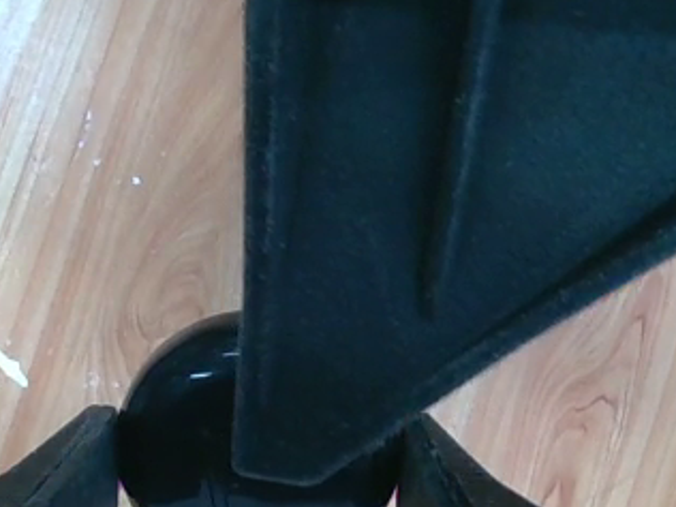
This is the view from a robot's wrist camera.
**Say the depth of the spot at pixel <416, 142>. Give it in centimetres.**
9.7

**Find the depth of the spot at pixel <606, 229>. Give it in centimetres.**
10.1

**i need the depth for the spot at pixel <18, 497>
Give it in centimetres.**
9.8

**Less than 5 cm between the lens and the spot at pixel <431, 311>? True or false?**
False.

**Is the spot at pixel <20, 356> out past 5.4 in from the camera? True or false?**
True.

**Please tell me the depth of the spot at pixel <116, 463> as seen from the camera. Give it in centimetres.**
13.8

